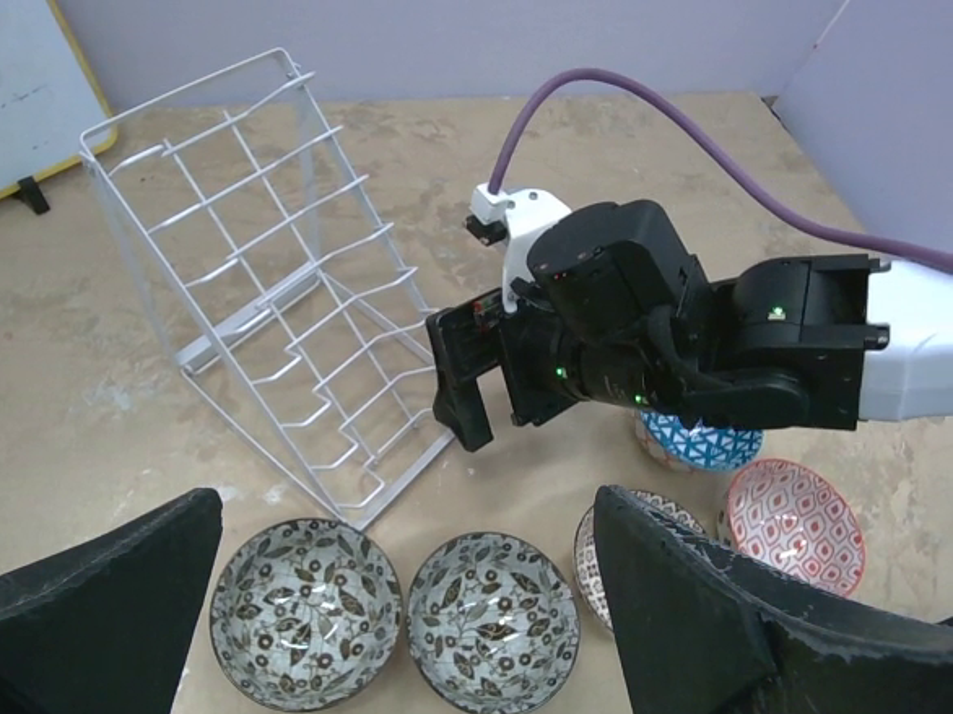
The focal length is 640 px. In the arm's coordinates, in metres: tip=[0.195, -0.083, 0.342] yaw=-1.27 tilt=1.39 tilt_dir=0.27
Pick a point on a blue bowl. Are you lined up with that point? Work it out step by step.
Blue bowl: pixel (701, 448)
Going straight down, the gripper lands at: (334, 679)
Offset right in the image ≈ 0.278 m
Offset up in the image ≈ 0.175 m
Image right, in the arm's axes = (cos(yaw), sin(yaw)) = (cos(-1.27), sin(-1.27)) = (0.296, -0.955)
Image up, in the arm's axes = (-sin(yaw), cos(yaw)) = (0.955, 0.296)
Move = offset right · image right + offset up · image up = 0.278 · (0.296, -0.955) + 0.175 · (0.955, 0.296) = (0.249, -0.214) m
Goal = tip + move = (0.195, -0.083) + (0.249, -0.214) = (0.444, -0.297) m
Distance to move = √(0.249² + (-0.214)²) = 0.328 m
Lined up (within 0.02 m)? 0.328 ≥ 0.02, so no
